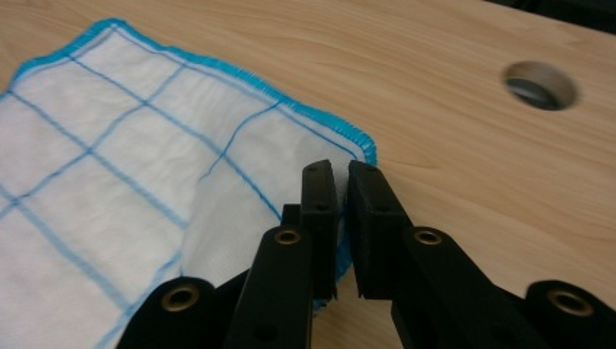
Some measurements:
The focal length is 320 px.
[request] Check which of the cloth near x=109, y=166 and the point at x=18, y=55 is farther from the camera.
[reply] The point at x=18, y=55 is more distant.
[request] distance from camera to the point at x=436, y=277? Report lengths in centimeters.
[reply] Roughly 6.0cm.
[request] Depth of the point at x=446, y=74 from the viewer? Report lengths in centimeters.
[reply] I'd say 22.6cm.
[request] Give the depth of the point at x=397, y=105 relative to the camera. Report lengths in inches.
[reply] Approximately 8.3in.
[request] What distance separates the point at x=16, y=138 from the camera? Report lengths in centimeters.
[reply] Depth: 20.0cm.
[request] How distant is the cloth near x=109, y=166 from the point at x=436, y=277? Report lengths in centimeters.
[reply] 19.0cm or so.
